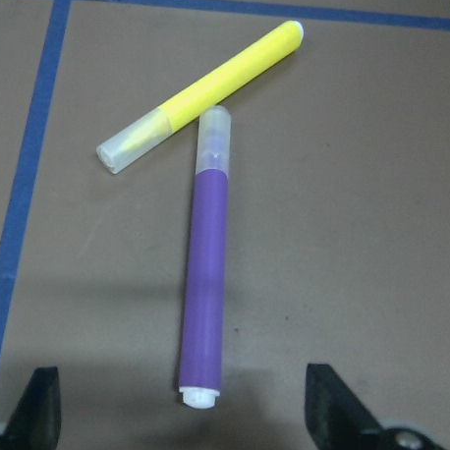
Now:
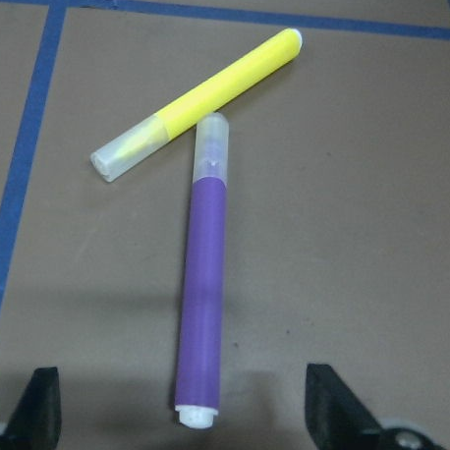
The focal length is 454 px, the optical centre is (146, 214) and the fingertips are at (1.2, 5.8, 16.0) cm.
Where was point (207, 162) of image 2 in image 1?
[210, 154]
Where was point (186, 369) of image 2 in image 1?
[190, 353]
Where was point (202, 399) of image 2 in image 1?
[205, 381]
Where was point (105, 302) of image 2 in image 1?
[112, 290]
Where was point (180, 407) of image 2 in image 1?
[184, 388]
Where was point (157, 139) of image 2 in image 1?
[161, 131]
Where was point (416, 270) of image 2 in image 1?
[411, 258]
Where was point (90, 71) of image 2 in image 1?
[95, 64]
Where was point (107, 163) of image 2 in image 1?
[112, 155]
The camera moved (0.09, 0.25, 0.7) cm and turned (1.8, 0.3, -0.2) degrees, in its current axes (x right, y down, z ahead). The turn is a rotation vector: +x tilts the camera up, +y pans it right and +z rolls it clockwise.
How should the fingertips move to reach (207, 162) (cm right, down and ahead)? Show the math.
In image 1: (210, 154)
Lens distortion: small
Without the rotation = (210, 154) rotated by (-1.8, -0.3, 0.2) degrees = (208, 169)
Disparity in y = 169 − 162 = 7 px, too small to triangulate
Depth by eye ≈ 20.3 cm
Right of the camera = (x − centre x) × depth / focal length = (207 − 146) × 20.3 / 454 = 2.7 cm
Down from the camera = (y − centre y) × depth / focal length = (162 − 214) × 20.3 / 454 = -2.3 cm
Offset = (right, down, depth) − fingertips = (2.7, -2.3, 20.3) − (1.2, 5.8, 16.0) = (1.5, -8.1, 4.3) cm
Between the fingers? no
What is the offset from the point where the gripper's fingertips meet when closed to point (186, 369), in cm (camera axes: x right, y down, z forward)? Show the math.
In image 1: (190, 353)
Lens distortion: small
Without the rotation = (190, 353) rotated by (-1.8, -0.3, 0.2) degrees = (188, 369)
Disparity in x = 188 − 186 = 2 px, too small to triangulate
Depth by eye ≈ 16.3 cm
Right of the camera = (x − centre x) × depth / focal length = (186 − 146) × 16.3 / 454 = 1.4 cm
Down from the camera = (y − centre y) × depth / focal length = (369 − 214) × 16.3 / 454 = 5.6 cm
Offset = (right, down, depth) − fingertips = (1.4, 5.6, 16.3) − (1.2, 5.8, 16.0) = (0.2, -0.2, 0.3) cm
Between the fingers? yes
